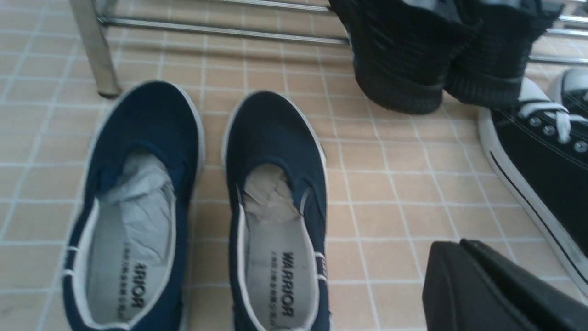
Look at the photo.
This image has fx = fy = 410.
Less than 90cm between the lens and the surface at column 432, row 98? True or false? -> true
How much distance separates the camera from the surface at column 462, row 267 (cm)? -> approximately 10.0cm
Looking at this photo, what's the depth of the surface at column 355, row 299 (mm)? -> approximately 329mm
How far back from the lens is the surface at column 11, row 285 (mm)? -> approximately 297mm
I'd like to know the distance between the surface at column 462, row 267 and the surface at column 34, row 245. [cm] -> approximately 32.8cm
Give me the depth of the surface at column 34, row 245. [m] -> approximately 0.320m
